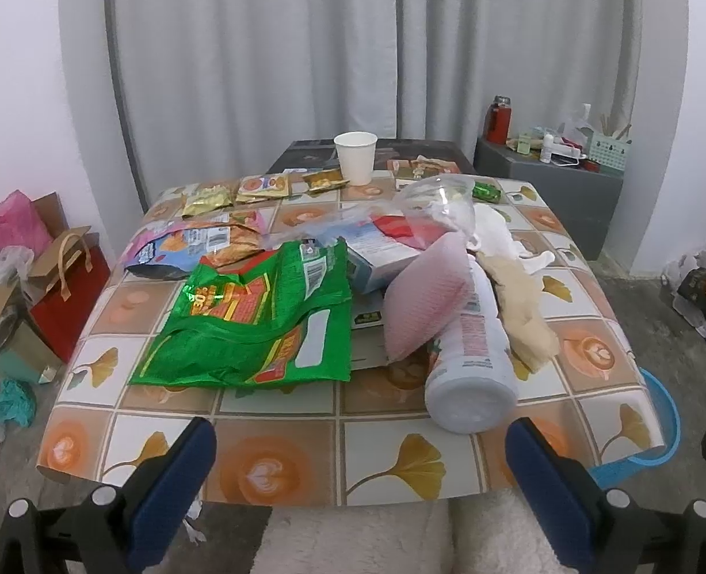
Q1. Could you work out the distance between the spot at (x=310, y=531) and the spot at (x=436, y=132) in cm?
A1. 126.7

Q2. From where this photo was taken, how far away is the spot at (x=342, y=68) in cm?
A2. 104.2

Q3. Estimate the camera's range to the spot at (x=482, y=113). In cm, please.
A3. 118.5

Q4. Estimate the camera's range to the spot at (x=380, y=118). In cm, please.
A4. 111.2

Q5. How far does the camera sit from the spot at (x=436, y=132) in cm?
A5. 118.1

